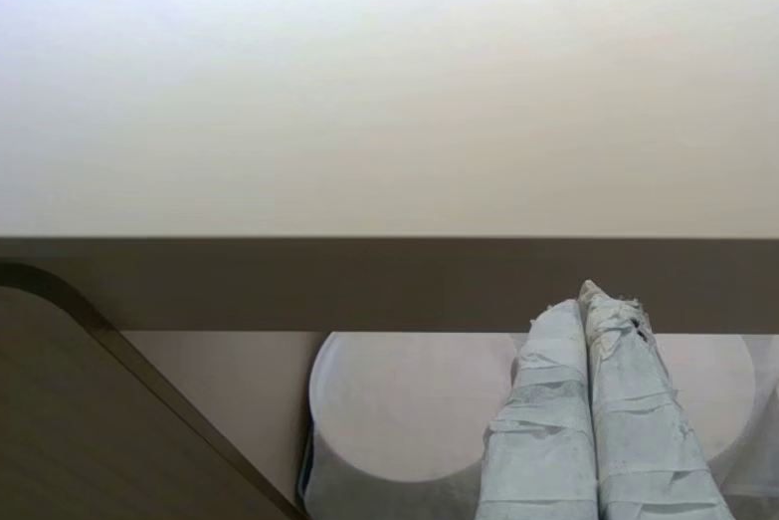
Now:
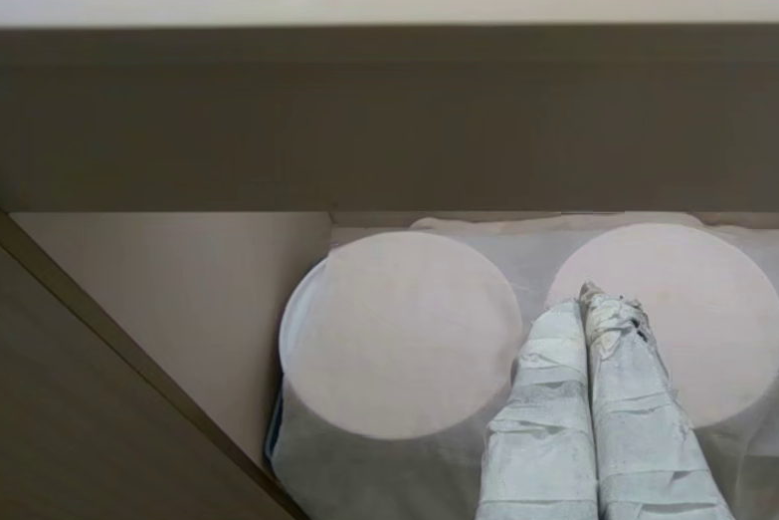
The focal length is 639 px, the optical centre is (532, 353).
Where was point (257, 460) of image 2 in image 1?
[290, 498]
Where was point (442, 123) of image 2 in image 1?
[466, 290]
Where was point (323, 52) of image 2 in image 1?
[384, 254]
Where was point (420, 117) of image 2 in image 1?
[450, 287]
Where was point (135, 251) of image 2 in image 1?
[203, 340]
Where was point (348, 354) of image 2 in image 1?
[370, 404]
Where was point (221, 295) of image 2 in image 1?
[264, 362]
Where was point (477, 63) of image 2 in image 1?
[494, 261]
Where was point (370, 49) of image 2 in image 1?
[417, 253]
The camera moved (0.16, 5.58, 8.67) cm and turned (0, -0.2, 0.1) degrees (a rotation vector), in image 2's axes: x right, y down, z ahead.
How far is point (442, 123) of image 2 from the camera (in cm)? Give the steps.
Match in image 1: (466, 290)
Lens distortion: small
Corrected for the turn = (466, 290) rotated by (0, 0.2, -0.1) degrees = (468, 290)
Shift in y = 290 - 123 = 167 px
Pixels from centre = 290 - 353 = -63 px
Depth = (focal length * move down - pixels from centre * move ahead) / shift = (639 * 5.58 - (-63) * 8.67) / 167 = (3565.62 - (-546.21)) / 167 = 4111.83 / 167 = 24.6 cm
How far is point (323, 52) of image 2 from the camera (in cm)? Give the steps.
Match in image 1: (384, 254)
Lens distortion: small
Corrected for the turn = (384, 254) rotated by (0, 0.2, -0.1) degrees = (386, 254)
Shift in y = 254 - 52 = 202 px
Pixels from centre = 254 - 353 = -99 px
Depth = (focal length * move down - pixels from centre * move ahead) / shift = (639 * 5.58 - (-99) * 8.67) / 202 = (3565.62 - (-858.33)) / 202 = 4423.95 / 202 = 21.9 cm
